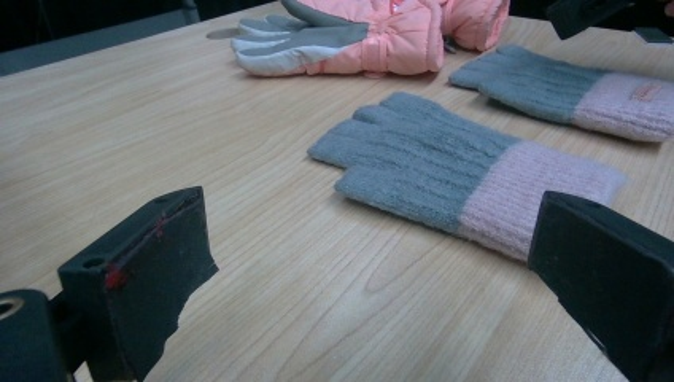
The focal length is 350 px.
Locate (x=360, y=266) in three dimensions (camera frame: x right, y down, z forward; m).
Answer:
(0.010, 0.034, 0.155)

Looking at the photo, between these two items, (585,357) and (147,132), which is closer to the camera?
(585,357)

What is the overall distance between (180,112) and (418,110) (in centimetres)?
19.2

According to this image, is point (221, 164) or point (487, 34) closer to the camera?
point (221, 164)

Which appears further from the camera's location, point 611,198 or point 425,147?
point 425,147

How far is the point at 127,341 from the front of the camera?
6.4cm

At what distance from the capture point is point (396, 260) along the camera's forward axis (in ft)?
0.515

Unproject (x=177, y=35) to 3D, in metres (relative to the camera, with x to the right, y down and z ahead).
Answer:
(-0.214, -0.208, 0.459)

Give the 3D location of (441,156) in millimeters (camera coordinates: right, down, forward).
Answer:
(58, -19, 193)

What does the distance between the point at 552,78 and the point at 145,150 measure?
308 mm

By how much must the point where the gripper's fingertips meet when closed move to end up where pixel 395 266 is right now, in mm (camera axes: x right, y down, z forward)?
(16, 26, 40)

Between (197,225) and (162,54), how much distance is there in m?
0.391

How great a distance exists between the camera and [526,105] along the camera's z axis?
0.243 m

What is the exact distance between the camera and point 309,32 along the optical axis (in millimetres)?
321

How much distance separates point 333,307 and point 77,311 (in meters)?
0.095

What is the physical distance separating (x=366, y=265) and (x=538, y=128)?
166mm

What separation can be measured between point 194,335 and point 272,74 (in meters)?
0.248

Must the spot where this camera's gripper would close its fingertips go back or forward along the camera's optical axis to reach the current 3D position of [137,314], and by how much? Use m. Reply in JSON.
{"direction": "back", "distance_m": 0.047}

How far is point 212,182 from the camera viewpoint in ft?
0.685

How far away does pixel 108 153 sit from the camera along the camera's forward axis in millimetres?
241

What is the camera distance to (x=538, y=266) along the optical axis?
87mm

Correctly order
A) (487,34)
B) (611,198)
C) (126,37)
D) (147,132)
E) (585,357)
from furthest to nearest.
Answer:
(126,37) → (487,34) → (147,132) → (611,198) → (585,357)

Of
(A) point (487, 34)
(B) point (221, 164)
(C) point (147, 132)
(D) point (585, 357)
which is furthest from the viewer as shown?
(A) point (487, 34)

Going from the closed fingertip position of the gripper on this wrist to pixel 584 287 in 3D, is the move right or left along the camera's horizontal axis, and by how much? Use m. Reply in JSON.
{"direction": "right", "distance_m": 0.043}

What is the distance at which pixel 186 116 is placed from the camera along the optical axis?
27.7 cm

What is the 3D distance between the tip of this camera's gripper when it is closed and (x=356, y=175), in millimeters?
74

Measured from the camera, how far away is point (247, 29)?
1.172ft
